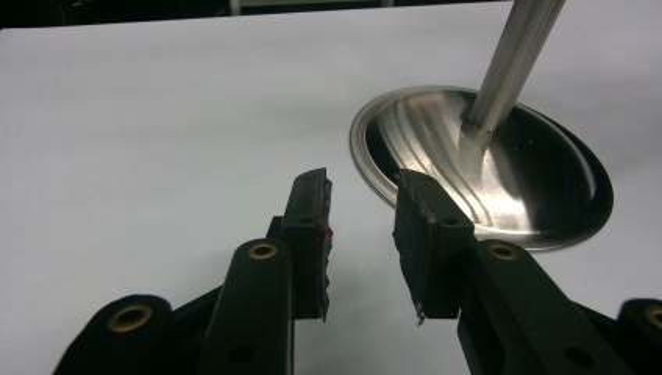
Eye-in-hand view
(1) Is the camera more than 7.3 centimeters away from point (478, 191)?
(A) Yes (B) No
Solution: A
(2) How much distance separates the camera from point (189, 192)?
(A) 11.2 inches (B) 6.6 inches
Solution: B
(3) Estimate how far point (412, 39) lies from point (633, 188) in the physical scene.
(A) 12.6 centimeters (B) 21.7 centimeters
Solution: B
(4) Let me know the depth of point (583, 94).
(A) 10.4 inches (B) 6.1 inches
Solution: A
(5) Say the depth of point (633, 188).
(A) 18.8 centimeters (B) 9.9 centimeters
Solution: A
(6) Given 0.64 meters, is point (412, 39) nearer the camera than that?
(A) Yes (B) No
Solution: A
